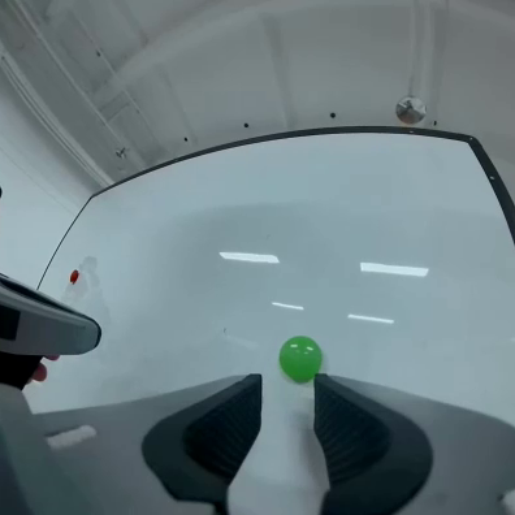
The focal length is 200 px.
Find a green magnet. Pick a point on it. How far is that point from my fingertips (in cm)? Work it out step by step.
Where the fingertips would meet: at (275, 368), depth ≈ 10.7 cm
Green magnet: at (299, 359), depth ≈ 12.8 cm
Ahead = object depth - fingertip depth = 12.8 - 10.7 = 2.1 cm
Right of the fingertips ≈ 1.5 cm
Down from the fingertips ≈ 0.4 cm
Distance = √(ahead² + right² + down²) = √(2.1² + 1.5² + 0.4²) = 2.6 cm
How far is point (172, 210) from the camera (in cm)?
26.8
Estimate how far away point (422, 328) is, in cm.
12.0
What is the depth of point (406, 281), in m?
0.137
